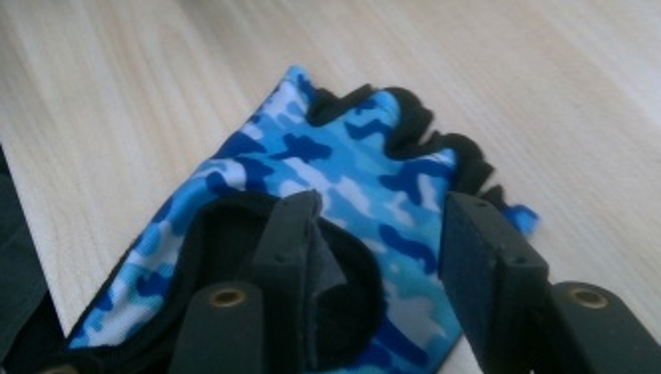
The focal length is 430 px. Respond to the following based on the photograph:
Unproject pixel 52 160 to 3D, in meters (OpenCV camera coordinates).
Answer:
(-0.090, -0.009, 0.142)

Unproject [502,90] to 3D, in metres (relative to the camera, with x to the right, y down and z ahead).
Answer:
(0.059, -0.033, 0.148)

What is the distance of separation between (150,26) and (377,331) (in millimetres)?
136

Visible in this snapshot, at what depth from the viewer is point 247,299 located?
67mm

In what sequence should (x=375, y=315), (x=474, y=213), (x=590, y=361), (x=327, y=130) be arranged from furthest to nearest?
1. (x=327, y=130)
2. (x=375, y=315)
3. (x=474, y=213)
4. (x=590, y=361)

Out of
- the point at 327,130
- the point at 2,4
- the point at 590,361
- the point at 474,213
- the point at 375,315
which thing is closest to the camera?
the point at 590,361

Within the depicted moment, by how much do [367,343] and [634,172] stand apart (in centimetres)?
10.2

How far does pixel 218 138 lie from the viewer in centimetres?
14.3

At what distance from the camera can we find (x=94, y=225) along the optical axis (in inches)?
5.19

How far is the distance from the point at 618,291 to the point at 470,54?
0.090 metres

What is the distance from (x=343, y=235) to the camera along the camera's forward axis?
0.114 m

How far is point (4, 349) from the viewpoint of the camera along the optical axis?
0.617ft

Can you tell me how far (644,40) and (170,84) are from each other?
17.1 centimetres

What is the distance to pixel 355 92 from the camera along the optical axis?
140 mm

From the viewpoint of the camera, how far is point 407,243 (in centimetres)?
11.5

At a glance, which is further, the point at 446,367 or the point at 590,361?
the point at 446,367

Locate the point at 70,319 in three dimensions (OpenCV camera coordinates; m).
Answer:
(-0.073, 0.037, 0.121)

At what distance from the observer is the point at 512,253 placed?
0.229 feet

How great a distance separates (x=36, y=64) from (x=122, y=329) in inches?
4.53

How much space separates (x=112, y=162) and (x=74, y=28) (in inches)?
2.43

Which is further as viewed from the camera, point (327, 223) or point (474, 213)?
point (327, 223)

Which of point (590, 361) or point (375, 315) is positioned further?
point (375, 315)

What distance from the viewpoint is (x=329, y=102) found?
13.6 cm
